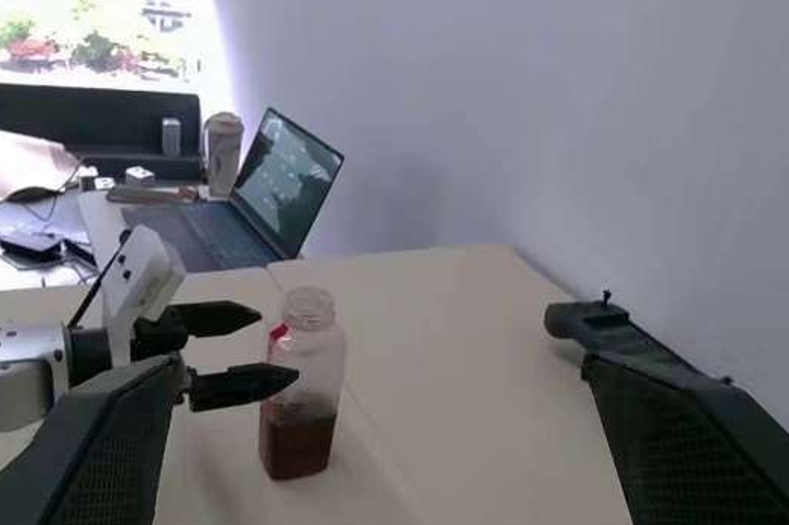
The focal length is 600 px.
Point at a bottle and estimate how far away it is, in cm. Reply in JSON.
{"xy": [307, 343], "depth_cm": 45.2}
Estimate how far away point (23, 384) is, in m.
0.365
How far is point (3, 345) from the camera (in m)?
0.371
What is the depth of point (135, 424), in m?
0.081
